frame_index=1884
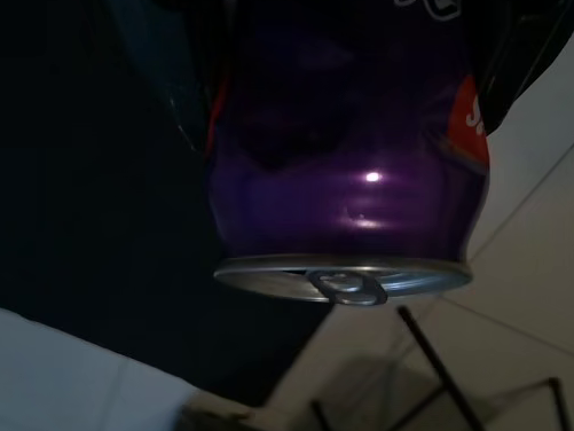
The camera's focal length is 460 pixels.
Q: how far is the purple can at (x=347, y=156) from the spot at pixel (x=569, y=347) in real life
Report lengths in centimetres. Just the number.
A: 104.3
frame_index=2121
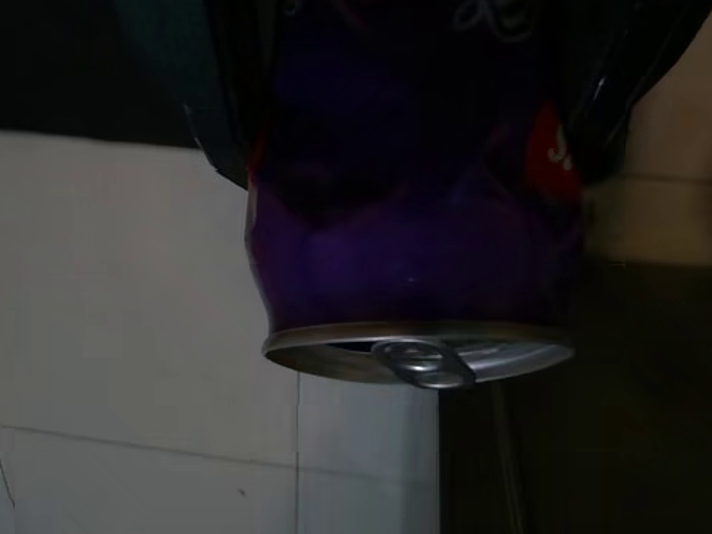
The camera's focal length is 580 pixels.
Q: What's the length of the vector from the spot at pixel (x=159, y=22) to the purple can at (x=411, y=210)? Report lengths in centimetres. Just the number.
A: 3.6
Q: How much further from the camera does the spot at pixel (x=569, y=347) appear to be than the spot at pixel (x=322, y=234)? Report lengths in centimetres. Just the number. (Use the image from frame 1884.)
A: 83.7
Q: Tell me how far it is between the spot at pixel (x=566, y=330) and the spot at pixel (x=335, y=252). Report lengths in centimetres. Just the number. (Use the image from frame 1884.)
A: 100.7
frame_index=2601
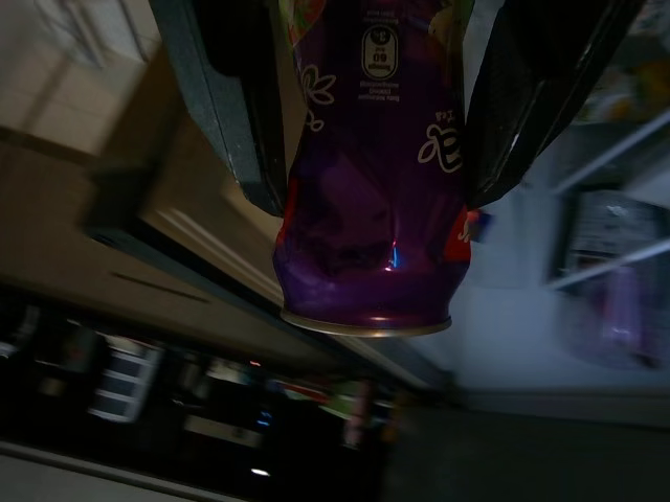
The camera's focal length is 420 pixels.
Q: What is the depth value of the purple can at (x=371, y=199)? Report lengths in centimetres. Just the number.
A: 8.6
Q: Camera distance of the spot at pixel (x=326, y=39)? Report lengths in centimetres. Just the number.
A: 8.8
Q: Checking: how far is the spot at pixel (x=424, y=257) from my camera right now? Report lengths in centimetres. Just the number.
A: 8.6
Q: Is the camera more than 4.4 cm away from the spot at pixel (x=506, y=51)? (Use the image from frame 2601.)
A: Yes.
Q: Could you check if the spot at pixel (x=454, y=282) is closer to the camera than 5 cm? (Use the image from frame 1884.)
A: No.
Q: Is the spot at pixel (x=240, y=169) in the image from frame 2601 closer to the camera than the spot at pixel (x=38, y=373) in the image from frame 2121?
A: Yes.
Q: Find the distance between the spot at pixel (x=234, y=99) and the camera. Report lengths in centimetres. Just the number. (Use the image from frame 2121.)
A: 7.3
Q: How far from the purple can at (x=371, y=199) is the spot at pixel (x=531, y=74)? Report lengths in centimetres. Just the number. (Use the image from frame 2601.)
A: 3.6
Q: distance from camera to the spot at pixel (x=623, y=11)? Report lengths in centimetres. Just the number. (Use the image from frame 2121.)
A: 6.5
